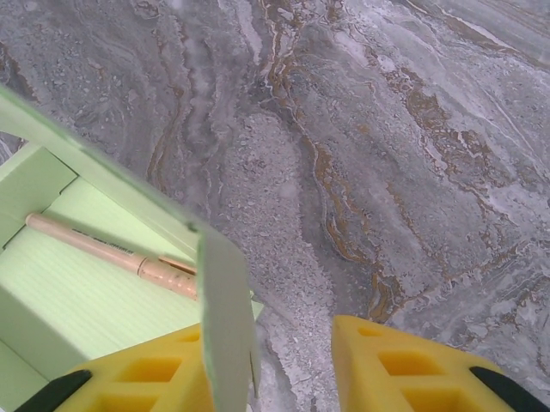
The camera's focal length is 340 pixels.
From the camera, how far is pixel (468,179)? Answer in millimeters. Number only.
237

Work out how far the stick at (112,253) is from the box floor at (69,300). Answer in millimeters. Number only.
37

Pixel (323,197) is how far from pixel (87,24)? Answer in millimeters. Number only.
237

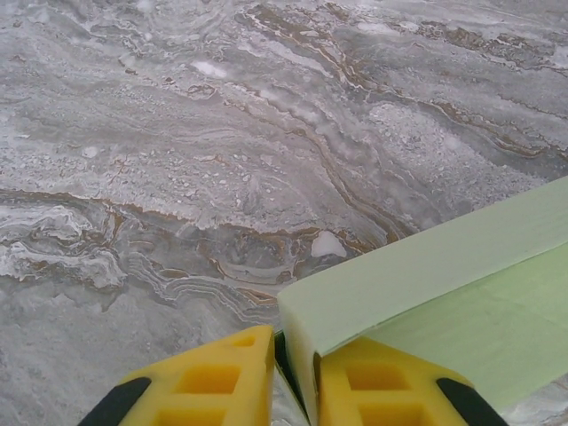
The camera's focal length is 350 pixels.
From the camera, how far is the desk at (223,133)? Answer in millimeters. Number only.
257

Work out how far the desk at (223,133) is from the paper box at (426,284). Answer in millimeters. Number only.
207

Pixel (300,54) is how far from pixel (360,363)? Answer in millimeters. Number only.
283

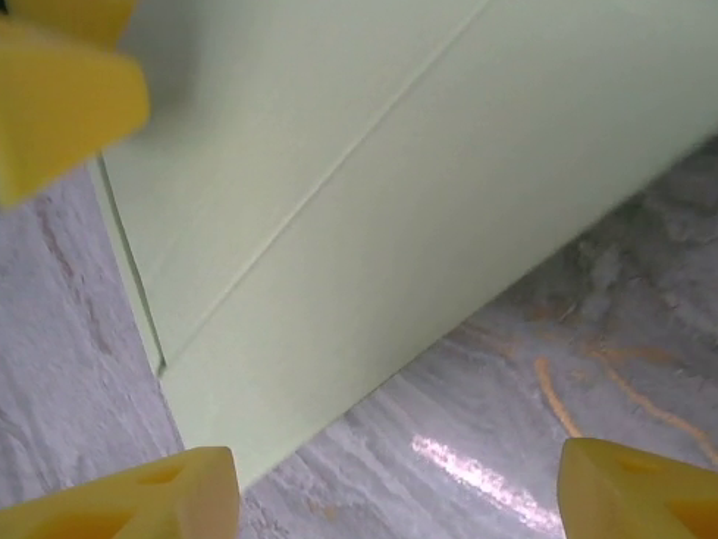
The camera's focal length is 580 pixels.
From the camera, how far is the paper box at (404,149)? Answer in millimeters. Number only.
106

Work out how far pixel (243,514) is from the paper box at (404,149). Answer in millimeters. Number only.
158

Pixel (498,316) is how far from pixel (639,406)? Answer in millimeters. Number only.
38

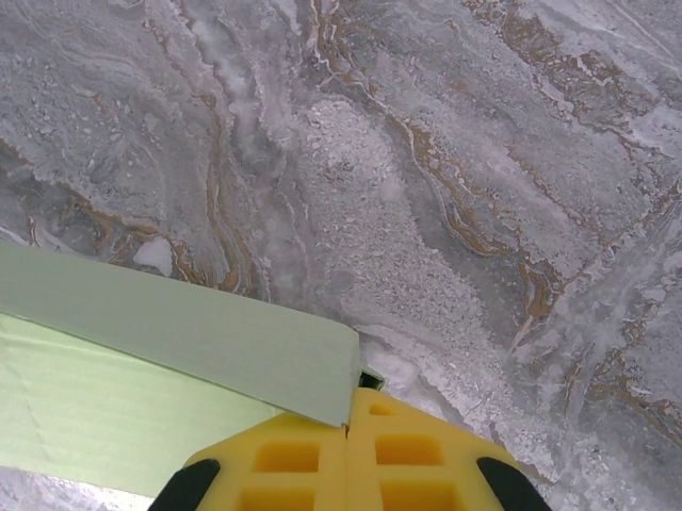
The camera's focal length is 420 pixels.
From the camera, how far is the pale green card at (160,362)? Answer in millimeters. Number only.
86

Work out how far pixel (477,394) is from pixel (619,454). Answer in millimeters. Number only.
73

The pale green card at (160,362) is how far from pixel (311,243)? Answer in millimeters. Number only.
136

